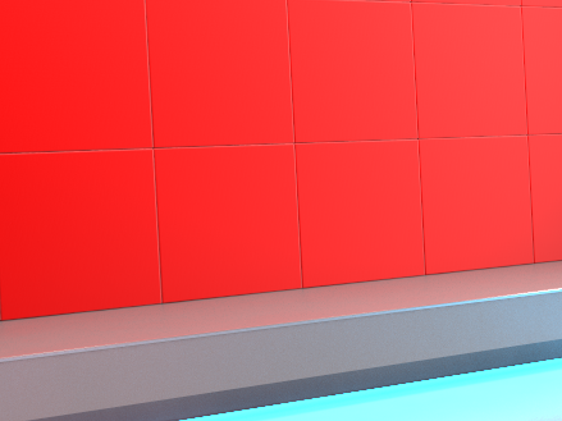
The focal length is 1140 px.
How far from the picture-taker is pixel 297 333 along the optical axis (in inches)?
119

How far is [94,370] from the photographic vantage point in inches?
110

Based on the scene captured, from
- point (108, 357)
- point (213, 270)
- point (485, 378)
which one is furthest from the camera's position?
point (213, 270)

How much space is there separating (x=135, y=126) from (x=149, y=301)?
0.56 meters

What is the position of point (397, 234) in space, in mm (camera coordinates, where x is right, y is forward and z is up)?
(420, 4075, -88)

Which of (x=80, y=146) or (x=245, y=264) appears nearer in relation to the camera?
(x=80, y=146)

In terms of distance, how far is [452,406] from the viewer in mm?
3017

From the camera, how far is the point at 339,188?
157 inches

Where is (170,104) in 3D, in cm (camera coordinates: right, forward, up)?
(-35, 372, 34)

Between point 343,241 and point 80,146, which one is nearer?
point 80,146

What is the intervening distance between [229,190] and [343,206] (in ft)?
1.42

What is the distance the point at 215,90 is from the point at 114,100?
0.34 meters

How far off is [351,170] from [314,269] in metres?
0.37

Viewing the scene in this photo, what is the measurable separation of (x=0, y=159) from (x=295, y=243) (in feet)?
3.31

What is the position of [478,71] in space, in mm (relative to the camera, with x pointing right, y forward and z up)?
(742, 4223, 526)

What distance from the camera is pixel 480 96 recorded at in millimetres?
4228

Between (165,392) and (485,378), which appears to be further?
(485,378)

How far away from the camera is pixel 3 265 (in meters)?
3.50

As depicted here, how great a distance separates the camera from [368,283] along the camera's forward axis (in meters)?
3.96

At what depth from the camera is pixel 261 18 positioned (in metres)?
3.85

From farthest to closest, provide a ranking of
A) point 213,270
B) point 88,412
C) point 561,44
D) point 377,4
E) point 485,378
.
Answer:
1. point 561,44
2. point 377,4
3. point 213,270
4. point 485,378
5. point 88,412

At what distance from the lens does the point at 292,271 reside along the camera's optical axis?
3900mm

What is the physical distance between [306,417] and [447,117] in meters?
1.56
